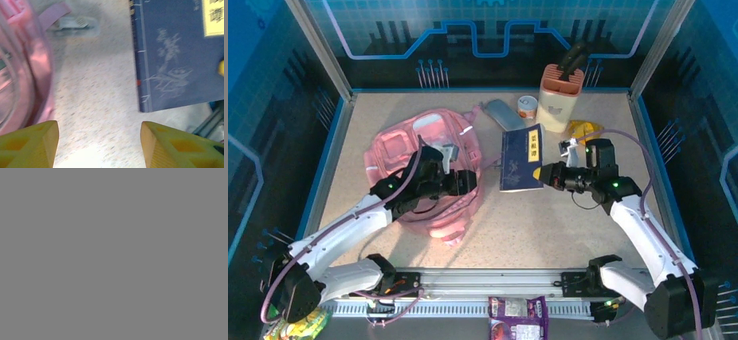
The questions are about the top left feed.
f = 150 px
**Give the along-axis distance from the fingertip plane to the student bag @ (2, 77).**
about 6.8 cm

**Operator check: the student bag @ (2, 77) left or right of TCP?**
left

